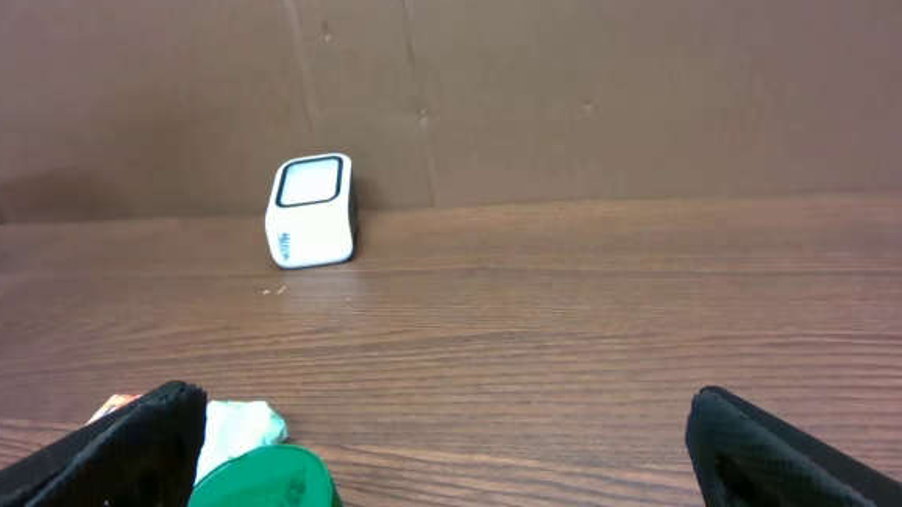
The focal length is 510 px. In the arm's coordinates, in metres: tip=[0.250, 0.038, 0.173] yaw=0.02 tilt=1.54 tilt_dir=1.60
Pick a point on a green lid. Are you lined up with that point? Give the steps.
Green lid: at (276, 476)
Spot straight below the gripper: below the picture
Gap right in the picture ≈ -0.086 m
Gap up in the picture ≈ 0.071 m
Picture right, in the arm's axes = (cos(yaw), sin(yaw)) = (cos(0.02), sin(0.02)) = (1.000, 0.020)
Picture up, in the arm's axes = (-sin(yaw), cos(yaw)) = (-0.020, 1.000)
Move = gap right × picture right + gap up × picture up = -0.086 × (1.000, 0.020) + 0.071 × (-0.020, 1.000) = (-0.087, 0.069) m
Goal = tip + move = (0.250, 0.038) + (-0.087, 0.069) = (0.163, 0.107) m
Distance to move = √((-0.087)² + 0.069²) = 0.111 m
Lined up (within 0.02 m)? 0.111 ≥ 0.02, so no
